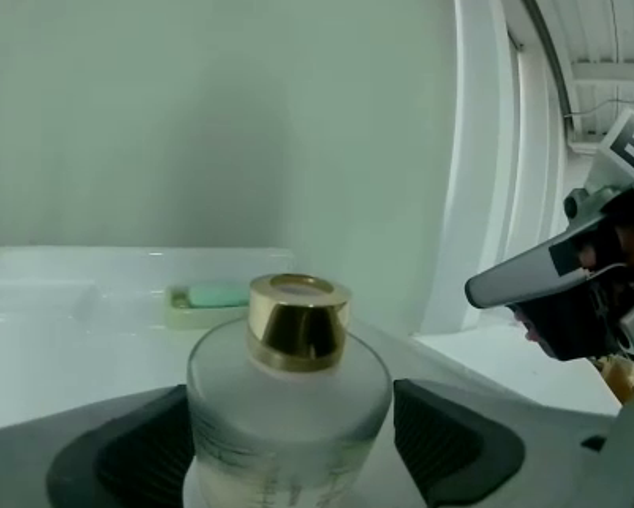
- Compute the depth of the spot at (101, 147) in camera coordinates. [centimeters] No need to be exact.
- About 30 centimeters from the camera.
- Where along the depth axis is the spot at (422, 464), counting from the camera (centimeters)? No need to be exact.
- The depth is 8 centimeters.
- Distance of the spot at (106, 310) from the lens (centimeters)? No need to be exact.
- It's about 19 centimeters away.
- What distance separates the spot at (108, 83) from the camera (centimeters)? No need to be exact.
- Maybe 28 centimeters.
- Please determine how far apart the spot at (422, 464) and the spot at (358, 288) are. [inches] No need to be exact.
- They're about 25 inches apart.
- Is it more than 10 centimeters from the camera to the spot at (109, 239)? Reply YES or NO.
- YES.
